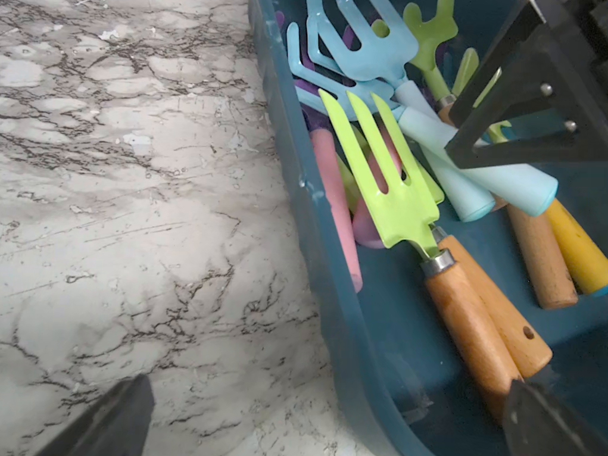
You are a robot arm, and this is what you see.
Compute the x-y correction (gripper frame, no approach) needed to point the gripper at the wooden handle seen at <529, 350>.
Right: 0.103 metres / down: 0.081 metres.

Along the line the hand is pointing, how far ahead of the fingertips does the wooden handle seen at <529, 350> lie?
0.081 metres.

